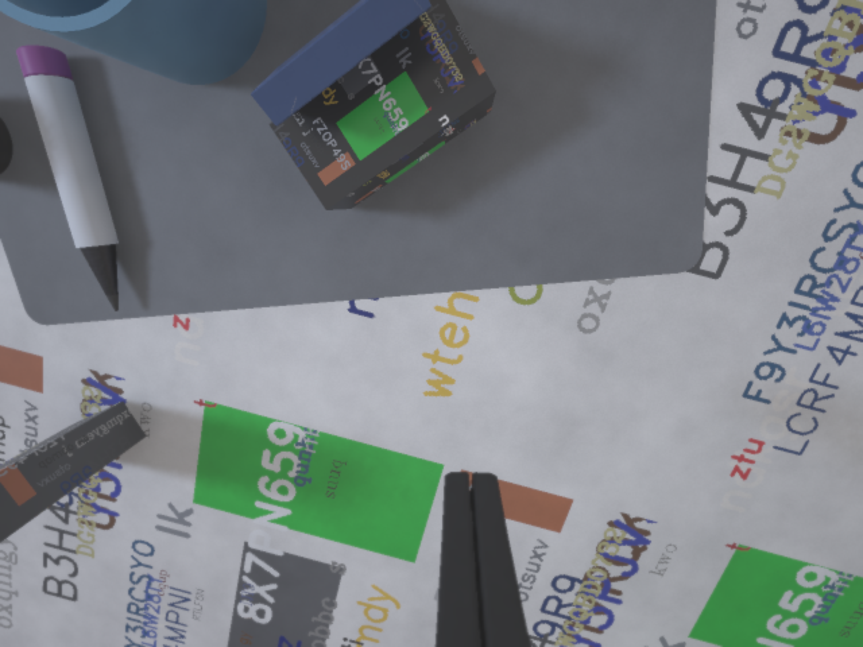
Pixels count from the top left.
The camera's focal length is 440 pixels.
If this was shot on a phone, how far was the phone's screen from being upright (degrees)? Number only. 74
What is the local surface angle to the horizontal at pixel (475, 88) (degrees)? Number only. 0
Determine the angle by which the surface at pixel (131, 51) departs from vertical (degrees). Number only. 1
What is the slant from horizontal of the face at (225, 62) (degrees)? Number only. 88
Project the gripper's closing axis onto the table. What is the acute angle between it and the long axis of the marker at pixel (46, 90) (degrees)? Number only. 83
